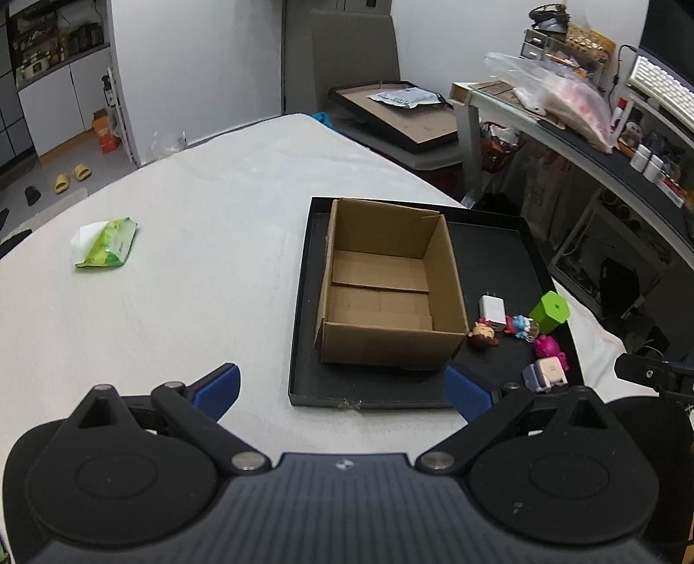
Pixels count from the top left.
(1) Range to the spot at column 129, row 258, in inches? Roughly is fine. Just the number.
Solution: 18
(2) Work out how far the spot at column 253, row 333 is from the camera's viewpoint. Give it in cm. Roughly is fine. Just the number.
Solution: 39
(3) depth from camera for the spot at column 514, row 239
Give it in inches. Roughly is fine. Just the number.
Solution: 22
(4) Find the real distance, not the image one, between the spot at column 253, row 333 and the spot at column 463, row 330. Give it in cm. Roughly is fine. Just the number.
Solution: 25
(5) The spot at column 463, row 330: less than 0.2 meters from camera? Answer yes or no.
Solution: No.
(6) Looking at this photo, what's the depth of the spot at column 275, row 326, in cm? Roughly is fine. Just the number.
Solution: 40
